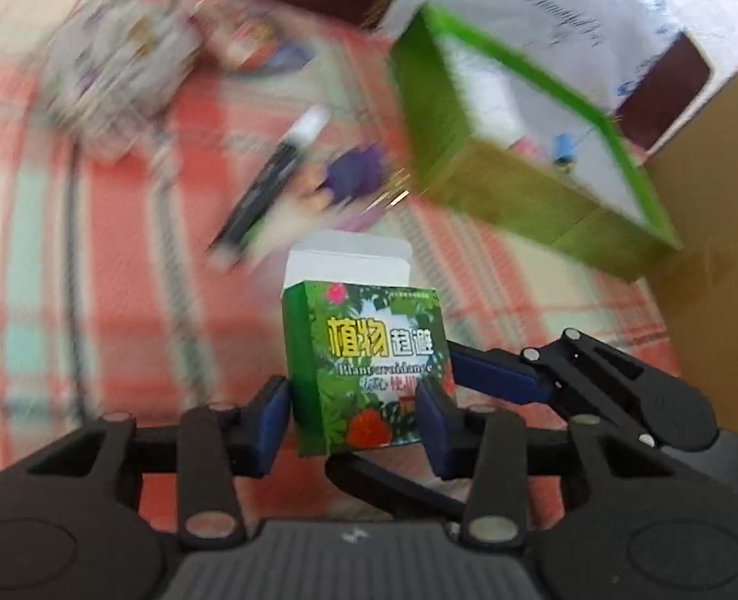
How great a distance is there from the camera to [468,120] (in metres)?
0.274

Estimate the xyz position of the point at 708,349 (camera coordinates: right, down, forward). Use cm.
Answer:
(32.1, 5.1, 36.6)

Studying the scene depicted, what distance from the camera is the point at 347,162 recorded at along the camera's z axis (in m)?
0.270

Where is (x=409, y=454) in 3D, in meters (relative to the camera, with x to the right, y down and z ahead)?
(0.018, 0.069, 0.204)

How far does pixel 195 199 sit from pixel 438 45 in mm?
226

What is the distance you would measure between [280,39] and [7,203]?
0.703ft

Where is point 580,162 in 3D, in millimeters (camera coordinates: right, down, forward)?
(256, -162, 518)

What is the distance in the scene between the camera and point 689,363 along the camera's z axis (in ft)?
1.260

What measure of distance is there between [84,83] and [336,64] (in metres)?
0.232

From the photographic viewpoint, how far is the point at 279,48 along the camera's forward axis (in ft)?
0.941

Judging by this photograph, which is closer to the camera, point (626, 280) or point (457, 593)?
point (457, 593)

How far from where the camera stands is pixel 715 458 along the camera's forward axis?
138 millimetres

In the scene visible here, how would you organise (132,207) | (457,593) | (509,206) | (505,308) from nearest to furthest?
(457,593), (132,207), (505,308), (509,206)

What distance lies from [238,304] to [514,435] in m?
0.147

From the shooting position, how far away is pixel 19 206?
6.59 inches

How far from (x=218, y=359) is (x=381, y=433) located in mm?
80

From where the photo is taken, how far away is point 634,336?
0.374 meters

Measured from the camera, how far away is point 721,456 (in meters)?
0.137

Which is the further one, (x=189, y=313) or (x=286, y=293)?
(x=189, y=313)

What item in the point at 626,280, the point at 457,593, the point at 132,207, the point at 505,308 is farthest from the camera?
the point at 626,280

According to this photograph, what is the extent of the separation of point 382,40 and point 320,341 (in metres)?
0.416

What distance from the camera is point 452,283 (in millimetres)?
283
